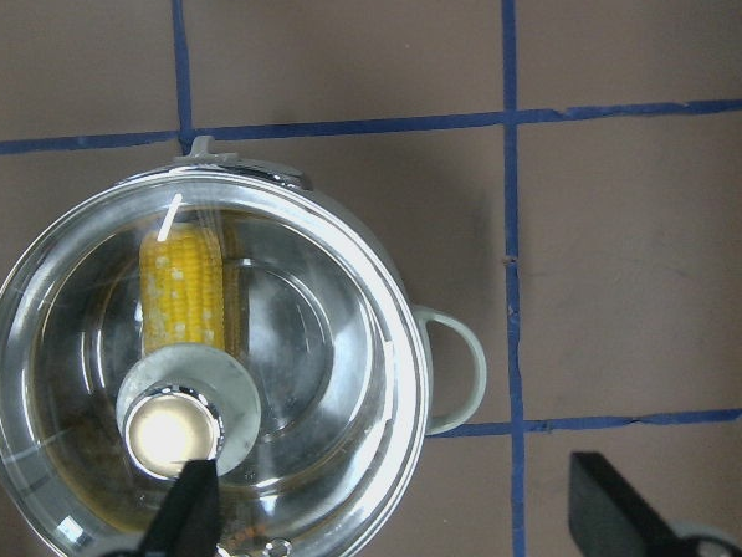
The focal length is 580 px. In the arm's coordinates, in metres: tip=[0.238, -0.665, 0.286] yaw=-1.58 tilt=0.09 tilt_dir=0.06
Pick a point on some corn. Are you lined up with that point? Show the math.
Corn: at (183, 264)
Spot straight below the gripper: (367, 334)
Error right in the image ≈ -0.110 m
Error up in the image ≈ 0.052 m
Image right, in the arm's axes = (cos(yaw), sin(yaw)) = (cos(-1.58), sin(-1.58)) = (-0.009, -1.000)
Image up, in the arm's axes = (-sin(yaw), cos(yaw)) = (1.000, -0.009)
Move = error right * image right + error up * image up = -0.110 * (-0.009, -1.000) + 0.052 * (1.000, -0.009) = (0.053, 0.110) m
New position = tip + move = (0.238, -0.665) + (0.053, 0.110) = (0.291, -0.555) m
Distance to move = sqrt(0.053^2 + 0.110^2) = 0.122 m
Lined up (within 0.02 m)? 0.122 >= 0.02, so no
